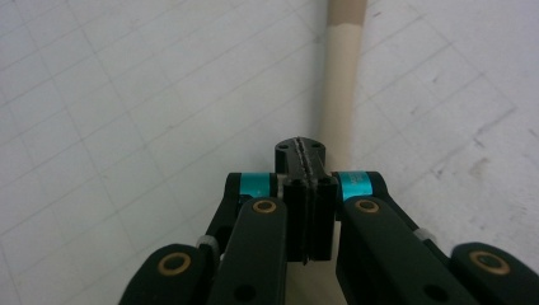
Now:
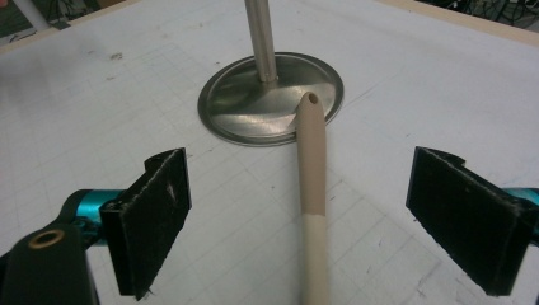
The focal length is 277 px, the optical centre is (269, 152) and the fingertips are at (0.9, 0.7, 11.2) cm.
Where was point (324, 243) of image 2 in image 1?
[357, 69]
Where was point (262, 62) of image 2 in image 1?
out of view
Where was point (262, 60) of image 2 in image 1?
out of view
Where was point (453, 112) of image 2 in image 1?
out of view
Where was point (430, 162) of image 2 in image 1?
out of view
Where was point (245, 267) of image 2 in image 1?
[247, 93]
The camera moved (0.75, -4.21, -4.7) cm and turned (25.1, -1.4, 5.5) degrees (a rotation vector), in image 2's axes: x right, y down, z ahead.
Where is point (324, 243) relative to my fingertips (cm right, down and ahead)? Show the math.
Same point in image 1: (357, 69)
Lens distortion: small
Without the rotation = (357, 69) rotated by (-25.1, 1.4, -5.5) degrees = (359, 185)
Shift in y = 185 − 243 = -58 px
Pixels from centre = 185 − 152 = 33 px
Depth = (focal length × move down − pixels from centre × move ahead) ÷ shift = (277 × (-4.21) − 33 × (-4.7)) ÷ (-58) = (-1166.17 − (-155.1)) ÷ (-58) = -1011.07 ÷ (-58) = 17.4 cm
Right of the camera = (x − centre x) × depth ÷ focal length = (324 − 269) × 17.4 ÷ 277 = 3.5 cm
Down from the camera = (y − centre y) × depth ÷ focal length = (243 − 152) × 17.4 ÷ 277 = 5.7 cm
From the fingertips = (right, down, depth) − fingertips = (3.5, 5.7, 17.4) − (0.9, 0.7, 11.2) = (2.6, 5.0, 6.2) cm
Between the fingers? no
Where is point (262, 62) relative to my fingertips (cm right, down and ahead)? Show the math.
Same point in image 1: out of view, so can't triangulate
Depth ≈ 25.1 cm
Right of the camera = (x − centre x) × depth ÷ focal length = (262 − 269) × 25.1 ÷ 277 = -0.6 cm
Down from the camera = (y − centre y) × depth ÷ focal length = (62 − 152) × 25.1 ÷ 277 = -8.2 cm
From the fingertips = (right, down, depth) − fingertips = (-0.6, -8.2, 25.1) − (0.9, 0.7, 11.2) = (-1.5, -8.9, 13.9) cm
Between the fingers? no
